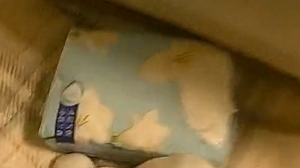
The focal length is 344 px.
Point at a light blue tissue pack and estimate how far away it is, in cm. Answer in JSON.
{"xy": [136, 97], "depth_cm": 12.9}
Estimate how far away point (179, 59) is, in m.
0.133
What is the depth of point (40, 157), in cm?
13.9
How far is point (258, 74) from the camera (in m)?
0.146
